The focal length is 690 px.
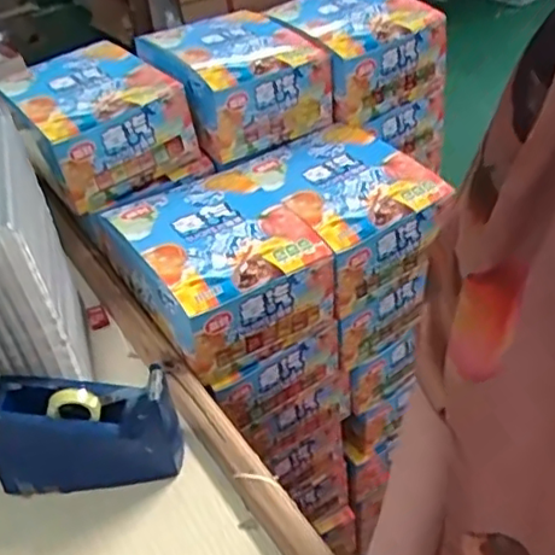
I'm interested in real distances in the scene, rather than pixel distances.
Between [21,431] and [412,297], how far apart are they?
42.9cm

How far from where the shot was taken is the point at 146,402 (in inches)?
20.17

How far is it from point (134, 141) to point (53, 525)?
377 mm

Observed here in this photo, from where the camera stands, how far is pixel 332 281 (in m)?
0.656

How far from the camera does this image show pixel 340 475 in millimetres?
873

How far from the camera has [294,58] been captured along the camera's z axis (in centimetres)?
75.9

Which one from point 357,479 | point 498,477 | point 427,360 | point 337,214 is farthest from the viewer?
point 357,479

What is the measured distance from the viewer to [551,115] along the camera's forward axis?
0.727 feet

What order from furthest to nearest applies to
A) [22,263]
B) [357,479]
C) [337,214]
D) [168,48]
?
[357,479], [168,48], [337,214], [22,263]

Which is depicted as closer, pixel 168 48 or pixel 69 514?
pixel 69 514

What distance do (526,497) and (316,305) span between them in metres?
0.412

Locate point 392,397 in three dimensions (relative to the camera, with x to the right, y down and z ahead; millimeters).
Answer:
(140, 146, 840)

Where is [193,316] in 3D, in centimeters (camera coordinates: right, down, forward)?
(-7.1, 3.3, 58.8)

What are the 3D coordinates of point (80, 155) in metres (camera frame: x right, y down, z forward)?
(-0.193, -0.120, 0.687)

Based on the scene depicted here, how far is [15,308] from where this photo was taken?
494 millimetres

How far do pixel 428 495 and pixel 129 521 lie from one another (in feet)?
0.828

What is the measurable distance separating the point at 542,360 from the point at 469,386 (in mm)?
47

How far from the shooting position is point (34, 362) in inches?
20.94

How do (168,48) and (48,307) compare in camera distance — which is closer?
(48,307)

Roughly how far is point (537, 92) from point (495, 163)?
3.2 centimetres

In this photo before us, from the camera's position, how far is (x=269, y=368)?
66.9 centimetres

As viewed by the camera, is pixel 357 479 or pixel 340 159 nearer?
pixel 340 159

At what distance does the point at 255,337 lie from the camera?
63.8 centimetres
